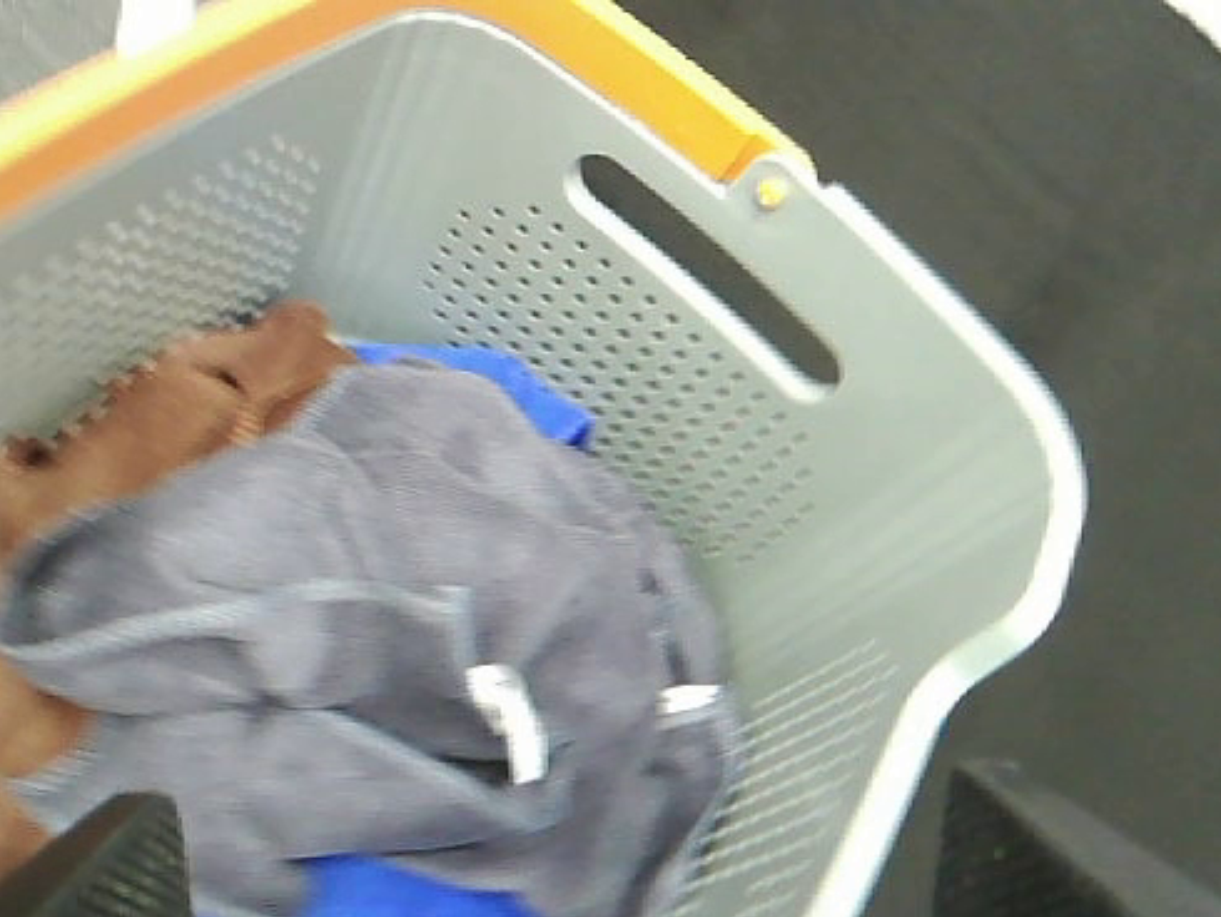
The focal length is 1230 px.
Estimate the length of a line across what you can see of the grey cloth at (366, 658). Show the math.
True size ≈ 21.2 cm
Edge pixels: (100, 508), (691, 841)
Size in the image = √((691 - 100)² + (841 - 508)²) = 678 px
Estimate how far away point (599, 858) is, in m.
0.393
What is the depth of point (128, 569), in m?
0.335
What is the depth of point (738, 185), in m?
0.385
